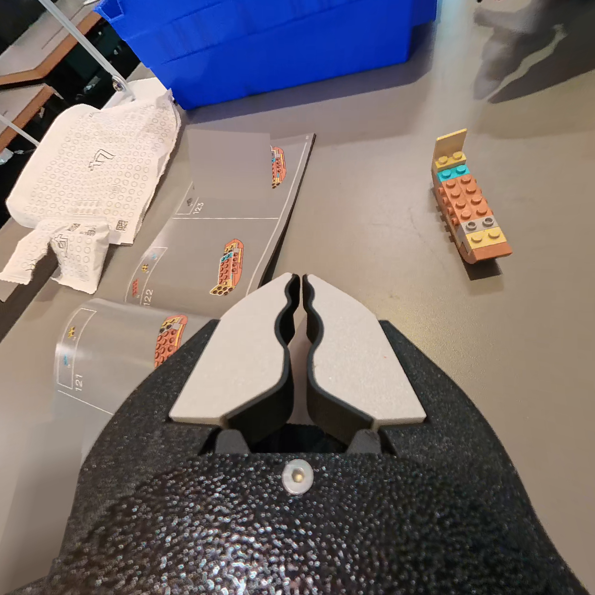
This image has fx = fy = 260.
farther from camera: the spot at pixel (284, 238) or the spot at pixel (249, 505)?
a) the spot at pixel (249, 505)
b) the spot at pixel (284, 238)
b) the spot at pixel (284, 238)
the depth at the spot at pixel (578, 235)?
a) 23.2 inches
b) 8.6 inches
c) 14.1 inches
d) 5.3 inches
d) 5.3 inches
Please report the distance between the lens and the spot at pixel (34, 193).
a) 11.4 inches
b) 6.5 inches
a) 11.4 inches
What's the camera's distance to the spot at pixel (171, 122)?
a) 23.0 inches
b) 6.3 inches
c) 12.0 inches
c) 12.0 inches
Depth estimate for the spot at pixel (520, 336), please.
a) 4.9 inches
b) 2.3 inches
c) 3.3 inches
a) 4.9 inches
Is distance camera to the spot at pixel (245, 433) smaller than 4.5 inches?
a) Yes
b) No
a) Yes
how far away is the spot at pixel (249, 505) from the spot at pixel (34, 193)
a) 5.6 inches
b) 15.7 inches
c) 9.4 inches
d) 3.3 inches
b) 15.7 inches
